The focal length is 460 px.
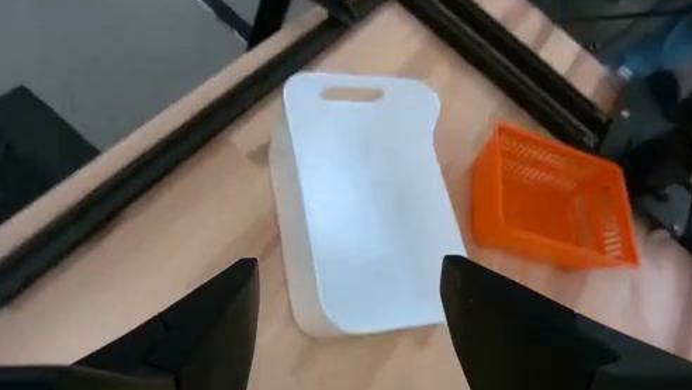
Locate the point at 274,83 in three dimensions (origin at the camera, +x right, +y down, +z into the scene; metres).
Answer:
(-0.068, -0.105, 0.428)

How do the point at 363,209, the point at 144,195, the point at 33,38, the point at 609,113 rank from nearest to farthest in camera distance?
1. the point at 144,195
2. the point at 363,209
3. the point at 609,113
4. the point at 33,38

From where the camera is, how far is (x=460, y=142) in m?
0.500

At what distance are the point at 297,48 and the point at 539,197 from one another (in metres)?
0.301

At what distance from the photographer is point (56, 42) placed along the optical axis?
1282 millimetres

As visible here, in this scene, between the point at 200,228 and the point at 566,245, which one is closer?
the point at 200,228

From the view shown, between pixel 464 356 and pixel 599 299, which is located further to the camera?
pixel 599 299

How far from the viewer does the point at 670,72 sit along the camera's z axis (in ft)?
2.180

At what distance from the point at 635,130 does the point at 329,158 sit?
1.357 feet

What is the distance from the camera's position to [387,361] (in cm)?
36.2

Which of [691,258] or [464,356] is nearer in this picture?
[464,356]

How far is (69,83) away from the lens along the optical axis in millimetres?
1241

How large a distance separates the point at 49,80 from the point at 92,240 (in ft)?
3.865

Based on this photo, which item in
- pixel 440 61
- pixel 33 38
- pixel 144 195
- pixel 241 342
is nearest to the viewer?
pixel 241 342

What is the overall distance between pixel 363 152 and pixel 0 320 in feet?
1.008

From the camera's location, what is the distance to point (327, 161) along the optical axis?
1.337 feet

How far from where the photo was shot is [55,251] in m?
0.292

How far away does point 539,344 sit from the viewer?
0.233 ft

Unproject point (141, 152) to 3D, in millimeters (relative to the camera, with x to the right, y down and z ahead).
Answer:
(-158, -33, 339)

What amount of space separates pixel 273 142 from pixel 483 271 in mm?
313

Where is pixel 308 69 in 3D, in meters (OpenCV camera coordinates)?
(-0.039, -0.127, 0.461)

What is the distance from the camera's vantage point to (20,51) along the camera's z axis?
4.028 ft

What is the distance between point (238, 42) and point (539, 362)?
5.256 feet
